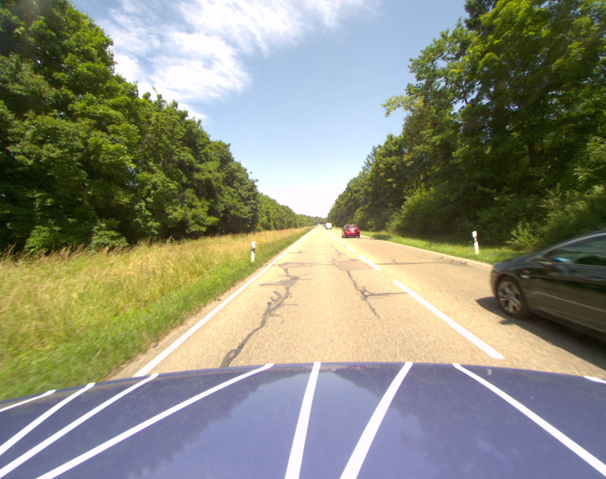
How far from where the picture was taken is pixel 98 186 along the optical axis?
635 inches

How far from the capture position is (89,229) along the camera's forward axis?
55.1ft

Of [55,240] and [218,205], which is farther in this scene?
[218,205]

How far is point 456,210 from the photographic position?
746 inches

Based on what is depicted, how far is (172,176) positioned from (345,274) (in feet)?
65.0

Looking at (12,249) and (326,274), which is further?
(12,249)

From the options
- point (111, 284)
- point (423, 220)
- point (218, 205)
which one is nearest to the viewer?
point (111, 284)

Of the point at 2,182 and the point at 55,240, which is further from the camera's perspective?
the point at 2,182

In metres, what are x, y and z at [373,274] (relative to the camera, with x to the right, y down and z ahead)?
(2.47, 1.20, 9.31)

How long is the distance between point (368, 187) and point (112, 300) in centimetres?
5864

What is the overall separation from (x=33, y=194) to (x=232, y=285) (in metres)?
17.5

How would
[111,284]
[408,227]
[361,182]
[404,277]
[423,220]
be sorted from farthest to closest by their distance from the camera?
[361,182] → [408,227] → [423,220] → [404,277] → [111,284]

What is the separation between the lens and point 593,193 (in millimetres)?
10719

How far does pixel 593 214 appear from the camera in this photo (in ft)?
31.2

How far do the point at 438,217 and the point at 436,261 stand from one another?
11450mm

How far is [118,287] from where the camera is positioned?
5493mm

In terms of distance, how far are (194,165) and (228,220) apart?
52.0 feet

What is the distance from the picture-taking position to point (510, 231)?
47.2 feet

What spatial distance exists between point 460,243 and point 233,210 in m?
30.0

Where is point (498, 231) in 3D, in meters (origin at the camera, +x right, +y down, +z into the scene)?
(11.01, -0.45, 14.62)

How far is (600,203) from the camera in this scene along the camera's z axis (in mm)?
9958

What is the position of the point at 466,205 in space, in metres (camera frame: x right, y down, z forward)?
(12.00, -2.45, 19.00)

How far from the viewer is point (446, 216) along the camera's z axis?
2153 centimetres
